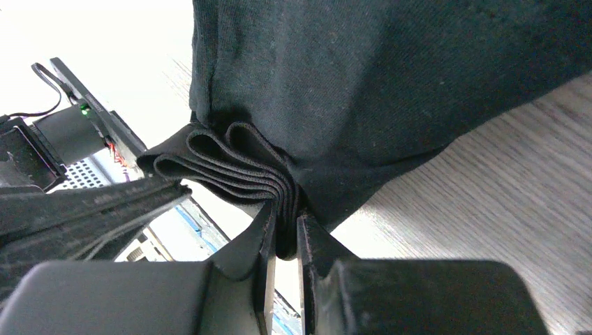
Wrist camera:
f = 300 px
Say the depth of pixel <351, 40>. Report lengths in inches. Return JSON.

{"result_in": 3.1}

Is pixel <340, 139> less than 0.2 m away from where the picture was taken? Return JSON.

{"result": true}

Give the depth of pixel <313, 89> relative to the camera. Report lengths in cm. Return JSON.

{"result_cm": 9.6}

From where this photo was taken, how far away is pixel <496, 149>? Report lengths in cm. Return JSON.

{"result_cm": 7.9}

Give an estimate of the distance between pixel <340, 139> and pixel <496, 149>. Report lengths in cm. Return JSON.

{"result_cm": 4.4}

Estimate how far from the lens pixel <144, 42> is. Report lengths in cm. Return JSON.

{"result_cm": 18.9}

